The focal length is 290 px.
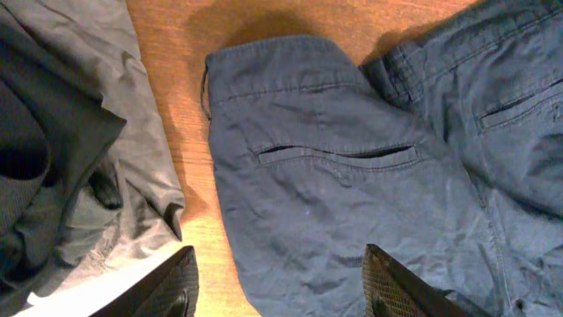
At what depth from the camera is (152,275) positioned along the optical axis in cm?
7.2

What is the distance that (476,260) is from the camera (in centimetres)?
26.0

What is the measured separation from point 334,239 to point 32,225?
256 mm

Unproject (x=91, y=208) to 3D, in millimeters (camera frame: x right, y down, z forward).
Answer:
(-145, 37, 215)

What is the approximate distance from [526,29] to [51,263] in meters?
0.449

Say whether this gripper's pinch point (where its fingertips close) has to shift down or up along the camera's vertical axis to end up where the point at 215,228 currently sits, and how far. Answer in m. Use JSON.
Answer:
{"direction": "down", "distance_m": 0.037}

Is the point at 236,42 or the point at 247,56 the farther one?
the point at 236,42

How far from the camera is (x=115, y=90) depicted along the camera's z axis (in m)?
0.239

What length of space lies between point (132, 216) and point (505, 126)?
0.342 meters

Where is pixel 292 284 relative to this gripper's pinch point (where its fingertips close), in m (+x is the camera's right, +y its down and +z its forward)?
(0.011, 0.098, 0.203)

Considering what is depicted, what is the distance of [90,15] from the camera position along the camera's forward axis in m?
0.221

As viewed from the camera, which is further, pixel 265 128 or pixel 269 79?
pixel 265 128

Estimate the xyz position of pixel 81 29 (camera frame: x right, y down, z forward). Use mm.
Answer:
(-159, -102, 222)

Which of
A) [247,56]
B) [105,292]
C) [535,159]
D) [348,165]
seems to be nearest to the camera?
[247,56]

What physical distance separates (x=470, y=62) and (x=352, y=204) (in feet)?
0.534

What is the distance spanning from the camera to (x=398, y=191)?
232 millimetres

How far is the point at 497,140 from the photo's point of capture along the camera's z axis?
0.854 feet

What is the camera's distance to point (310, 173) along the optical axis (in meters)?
0.264

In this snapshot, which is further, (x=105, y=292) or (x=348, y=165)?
(x=105, y=292)

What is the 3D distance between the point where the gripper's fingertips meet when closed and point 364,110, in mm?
150

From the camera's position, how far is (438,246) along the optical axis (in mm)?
273

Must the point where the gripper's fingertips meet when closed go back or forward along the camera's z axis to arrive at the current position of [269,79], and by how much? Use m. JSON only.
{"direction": "forward", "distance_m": 0.120}

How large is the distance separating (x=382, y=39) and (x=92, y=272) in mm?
339

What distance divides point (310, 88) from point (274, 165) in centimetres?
8.2

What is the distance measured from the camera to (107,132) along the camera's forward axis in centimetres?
20.4

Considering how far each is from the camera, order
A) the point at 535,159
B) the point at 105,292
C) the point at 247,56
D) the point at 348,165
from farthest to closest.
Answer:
the point at 105,292, the point at 535,159, the point at 348,165, the point at 247,56

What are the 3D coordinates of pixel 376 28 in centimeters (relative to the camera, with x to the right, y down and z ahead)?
(8.3, -11.6, 25.2)
